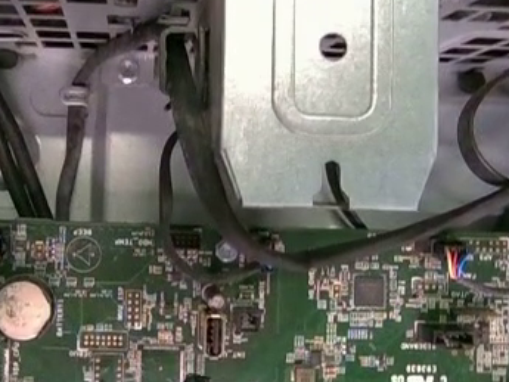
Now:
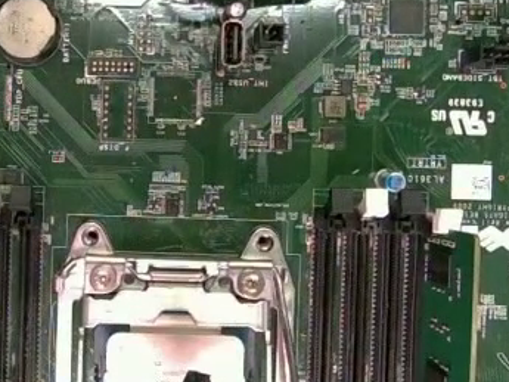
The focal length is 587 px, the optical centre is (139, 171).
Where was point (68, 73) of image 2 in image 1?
[62, 346]
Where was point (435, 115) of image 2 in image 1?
[395, 381]
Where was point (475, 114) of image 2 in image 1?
[430, 379]
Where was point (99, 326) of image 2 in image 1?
out of view
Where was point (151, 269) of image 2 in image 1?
out of view
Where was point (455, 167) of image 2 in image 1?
out of view
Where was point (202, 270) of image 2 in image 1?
out of view
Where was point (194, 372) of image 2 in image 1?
out of view
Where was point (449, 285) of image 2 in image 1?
out of view
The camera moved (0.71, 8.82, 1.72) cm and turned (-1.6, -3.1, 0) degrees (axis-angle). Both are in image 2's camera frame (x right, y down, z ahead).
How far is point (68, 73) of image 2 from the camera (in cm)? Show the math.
Match in image 1: (62, 346)
Lens distortion: small
Without the rotation = (62, 346) rotated by (1.6, 3.1, 0) degrees = (95, 327)
Disparity in y = 327 - 73 = 254 px
Pixels from centre = 327 - 171 = 156 px
Depth = (focal length · move down - pixels from centre · move ahead) / disparity = (587 · 8.82 - 156 · 1.72) / 254 = (5177.34 - 268.32) / 254 = 4909.02 / 254 = 19.3 cm
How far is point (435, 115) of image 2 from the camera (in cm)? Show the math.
Match in image 1: (395, 381)
Lens distortion: small
Without the rotation = (395, 381) rotated by (1.6, 3.1, 0) degrees = (431, 368)
Disparity in y = 368 - 115 = 253 px
Pixels from centre = 368 - 171 = 197 px
Depth = (focal length · move down - pixels from centre · move ahead) / disparity = (587 · 8.82 - 197 · 1.72) / 253 = (5177.34 - 338.84) / 253 = 4838.5 / 253 = 19.1 cm
